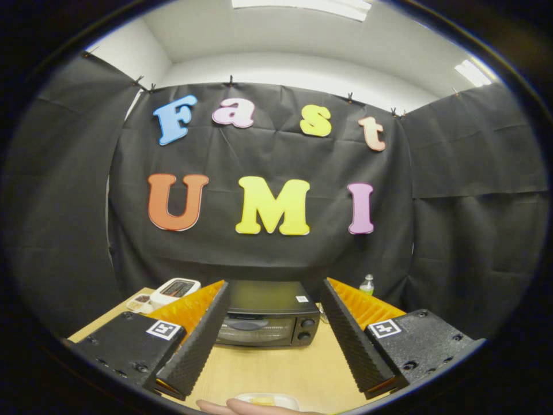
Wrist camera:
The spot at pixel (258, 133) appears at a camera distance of 92.7 cm.
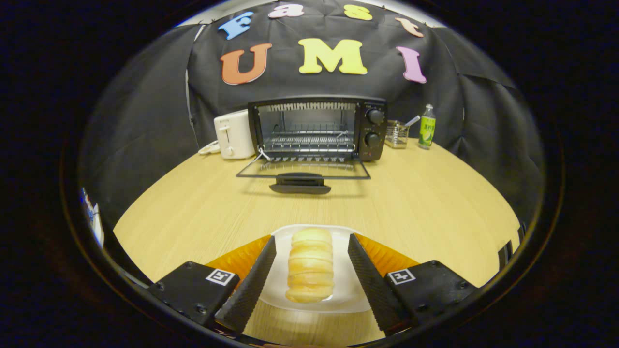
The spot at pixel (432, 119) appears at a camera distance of 41.5 cm.
